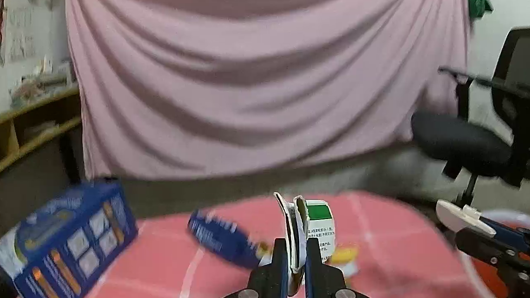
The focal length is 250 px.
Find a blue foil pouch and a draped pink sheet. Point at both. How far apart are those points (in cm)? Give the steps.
Blue foil pouch: at (220, 241), depth ≈ 27.3 cm
Draped pink sheet: at (258, 68), depth ≈ 89.4 cm
Offset across the image ≈ 50.0 cm
Depth offset = 89.4 − 27.3 = 62.1 cm
Total distance = √(offset across the image² + depth offset²) = √(50.0² + 62.1²) = 79.7 cm
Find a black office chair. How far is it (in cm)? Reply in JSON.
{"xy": [494, 134], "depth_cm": 68.5}
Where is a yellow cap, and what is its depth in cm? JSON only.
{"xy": [344, 253], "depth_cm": 26.2}
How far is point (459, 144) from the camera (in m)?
0.59
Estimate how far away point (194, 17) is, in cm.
78.8
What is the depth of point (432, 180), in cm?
127.9
